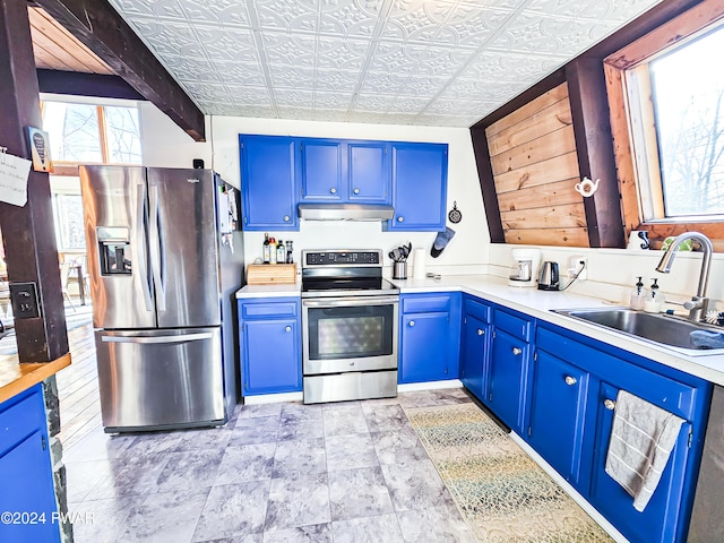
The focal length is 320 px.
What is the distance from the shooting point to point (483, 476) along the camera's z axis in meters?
1.77

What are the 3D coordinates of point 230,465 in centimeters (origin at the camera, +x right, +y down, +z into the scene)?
(-78, 115, 186)

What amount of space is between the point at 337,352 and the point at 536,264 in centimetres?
179

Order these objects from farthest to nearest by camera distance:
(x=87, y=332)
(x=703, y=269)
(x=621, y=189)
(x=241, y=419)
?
(x=87, y=332)
(x=241, y=419)
(x=621, y=189)
(x=703, y=269)

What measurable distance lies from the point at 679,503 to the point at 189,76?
321 cm

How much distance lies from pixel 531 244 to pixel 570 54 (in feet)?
4.87

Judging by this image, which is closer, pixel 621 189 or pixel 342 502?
pixel 342 502

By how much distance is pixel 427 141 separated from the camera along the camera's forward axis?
3027mm

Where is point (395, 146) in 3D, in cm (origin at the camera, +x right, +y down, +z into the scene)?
(30, -112, 282)

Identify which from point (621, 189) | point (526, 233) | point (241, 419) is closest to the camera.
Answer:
point (621, 189)

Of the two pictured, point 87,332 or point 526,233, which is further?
point 87,332

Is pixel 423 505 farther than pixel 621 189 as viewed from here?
No

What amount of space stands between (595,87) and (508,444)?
7.38 ft

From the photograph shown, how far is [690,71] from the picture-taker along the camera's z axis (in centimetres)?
159

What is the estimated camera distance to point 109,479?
1.76 m

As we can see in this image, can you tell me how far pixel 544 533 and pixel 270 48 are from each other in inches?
110

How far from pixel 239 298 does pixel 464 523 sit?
1916 millimetres

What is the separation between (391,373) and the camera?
2604mm

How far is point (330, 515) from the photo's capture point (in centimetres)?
153

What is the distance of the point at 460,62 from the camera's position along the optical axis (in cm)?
190

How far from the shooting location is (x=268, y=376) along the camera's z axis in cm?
248

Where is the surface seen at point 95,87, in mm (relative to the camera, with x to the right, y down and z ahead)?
(-2223, -1534, 2631)

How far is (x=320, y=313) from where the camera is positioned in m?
2.44
